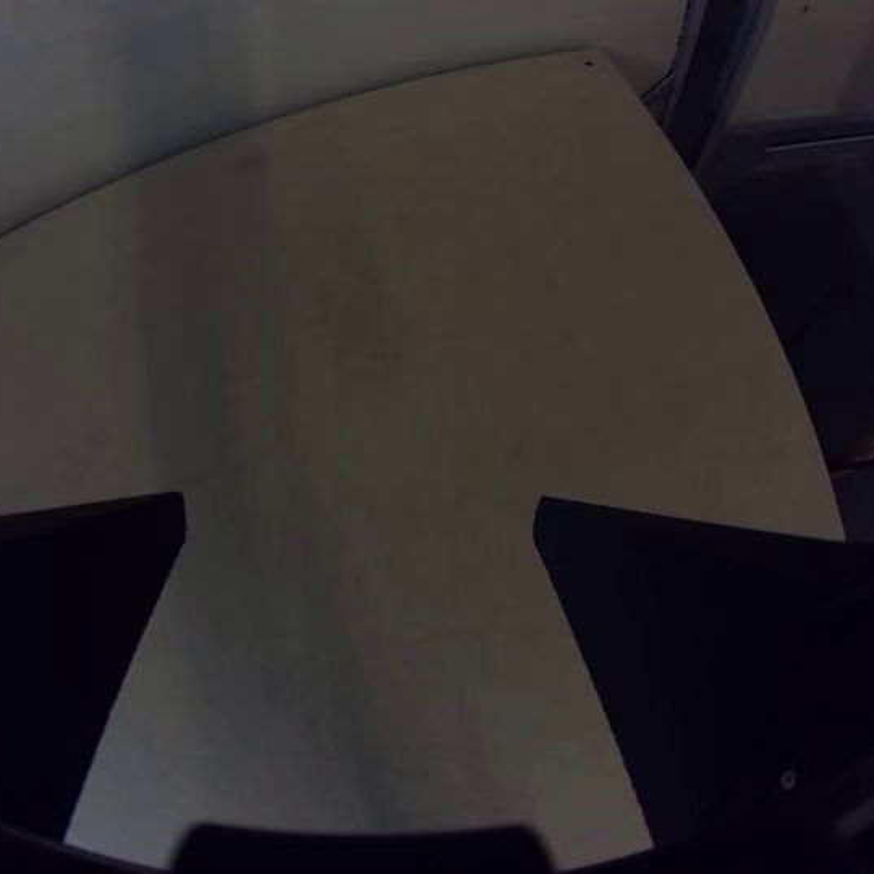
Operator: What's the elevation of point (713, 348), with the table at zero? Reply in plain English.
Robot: Point (713, 348) is 0.0 cm above the table.
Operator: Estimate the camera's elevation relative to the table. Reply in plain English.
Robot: The camera is 30.6 cm above the table.
